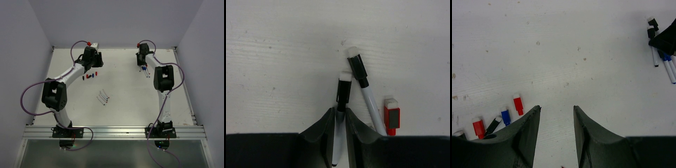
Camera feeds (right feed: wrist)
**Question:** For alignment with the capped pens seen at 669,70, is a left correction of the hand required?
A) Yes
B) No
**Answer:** B

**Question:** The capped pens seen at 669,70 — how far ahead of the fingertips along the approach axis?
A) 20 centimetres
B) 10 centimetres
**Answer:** A

